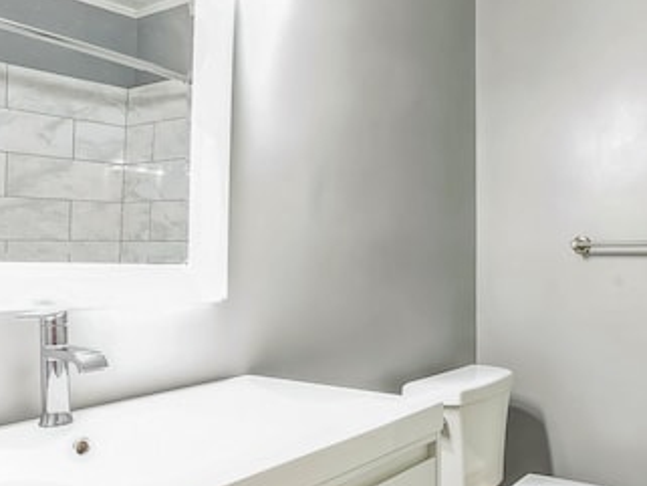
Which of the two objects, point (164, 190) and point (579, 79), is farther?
point (579, 79)

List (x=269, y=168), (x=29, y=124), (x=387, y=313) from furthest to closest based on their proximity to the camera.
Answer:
(x=387, y=313) → (x=269, y=168) → (x=29, y=124)

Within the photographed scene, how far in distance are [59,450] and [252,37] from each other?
0.97 metres

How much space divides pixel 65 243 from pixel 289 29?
0.77m

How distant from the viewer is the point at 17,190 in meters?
1.16

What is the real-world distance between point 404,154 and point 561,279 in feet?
2.28

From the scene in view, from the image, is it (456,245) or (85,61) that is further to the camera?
(456,245)

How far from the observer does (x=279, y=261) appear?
159 cm

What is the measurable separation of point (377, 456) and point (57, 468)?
46cm

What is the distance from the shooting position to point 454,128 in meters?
2.20

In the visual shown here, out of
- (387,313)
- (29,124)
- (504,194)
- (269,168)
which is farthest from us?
(504,194)

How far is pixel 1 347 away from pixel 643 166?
1766mm

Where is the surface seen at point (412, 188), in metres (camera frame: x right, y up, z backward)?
(0.28, 0.17, -1.99)

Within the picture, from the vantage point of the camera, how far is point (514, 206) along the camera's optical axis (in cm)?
221

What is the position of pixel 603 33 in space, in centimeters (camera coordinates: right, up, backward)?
(93, 70, -202)

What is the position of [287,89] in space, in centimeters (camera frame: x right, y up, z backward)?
(-8, 38, -163)

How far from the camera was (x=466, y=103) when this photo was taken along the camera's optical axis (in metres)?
2.27

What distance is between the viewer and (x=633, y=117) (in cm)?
194

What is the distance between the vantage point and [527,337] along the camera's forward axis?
7.09ft

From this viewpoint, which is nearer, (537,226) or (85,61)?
(85,61)

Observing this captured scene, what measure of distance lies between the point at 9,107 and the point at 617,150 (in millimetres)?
1672

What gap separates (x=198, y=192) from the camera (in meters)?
1.43

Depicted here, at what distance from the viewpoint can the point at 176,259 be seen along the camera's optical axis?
4.54 feet
